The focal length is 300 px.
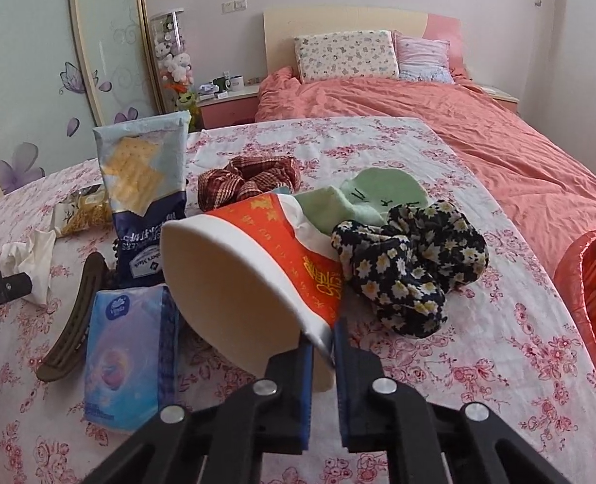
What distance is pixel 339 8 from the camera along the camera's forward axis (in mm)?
1612

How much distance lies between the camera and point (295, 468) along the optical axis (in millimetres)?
101

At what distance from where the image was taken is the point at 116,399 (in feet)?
0.348

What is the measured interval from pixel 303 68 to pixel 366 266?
190.8cm

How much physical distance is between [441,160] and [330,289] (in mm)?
243

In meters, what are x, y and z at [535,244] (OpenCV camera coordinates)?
(0.522, -0.003, 0.511)

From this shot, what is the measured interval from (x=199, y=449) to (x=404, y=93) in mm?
1771

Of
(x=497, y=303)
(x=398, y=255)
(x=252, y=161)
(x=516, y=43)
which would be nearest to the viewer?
(x=398, y=255)

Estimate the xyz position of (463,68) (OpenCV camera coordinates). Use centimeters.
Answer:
(124.1, -138.4, 177.5)

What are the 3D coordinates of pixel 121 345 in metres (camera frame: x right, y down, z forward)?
(-0.086, 0.048, 0.120)

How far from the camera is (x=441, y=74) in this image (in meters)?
1.682

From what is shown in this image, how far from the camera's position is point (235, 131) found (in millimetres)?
397

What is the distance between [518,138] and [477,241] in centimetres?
132.3

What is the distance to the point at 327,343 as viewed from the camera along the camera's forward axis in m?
0.100

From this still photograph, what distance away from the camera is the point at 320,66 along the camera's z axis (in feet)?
5.507

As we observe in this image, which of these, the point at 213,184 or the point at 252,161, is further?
the point at 252,161

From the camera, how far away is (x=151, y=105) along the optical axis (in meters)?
1.895

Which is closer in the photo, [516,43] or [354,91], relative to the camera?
[354,91]

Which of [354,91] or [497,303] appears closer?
[497,303]

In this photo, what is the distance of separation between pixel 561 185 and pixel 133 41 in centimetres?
251.8

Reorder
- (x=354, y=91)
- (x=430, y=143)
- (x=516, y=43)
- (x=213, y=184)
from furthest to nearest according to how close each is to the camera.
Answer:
(x=516, y=43)
(x=354, y=91)
(x=430, y=143)
(x=213, y=184)

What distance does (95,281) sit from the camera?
6.95 inches

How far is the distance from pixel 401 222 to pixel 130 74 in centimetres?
215.3
